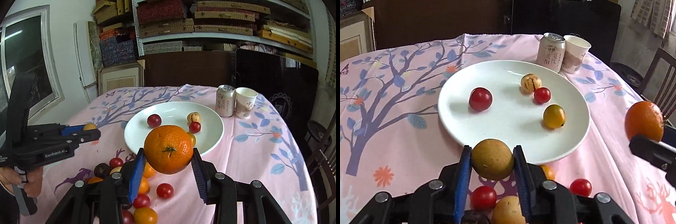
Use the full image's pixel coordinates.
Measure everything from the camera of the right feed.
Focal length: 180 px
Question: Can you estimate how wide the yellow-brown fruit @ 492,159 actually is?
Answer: Close to 2.6 cm.

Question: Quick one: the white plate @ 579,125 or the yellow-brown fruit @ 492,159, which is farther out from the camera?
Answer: The white plate is deeper.

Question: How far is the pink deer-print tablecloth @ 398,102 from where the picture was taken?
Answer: 31.3 cm or so.

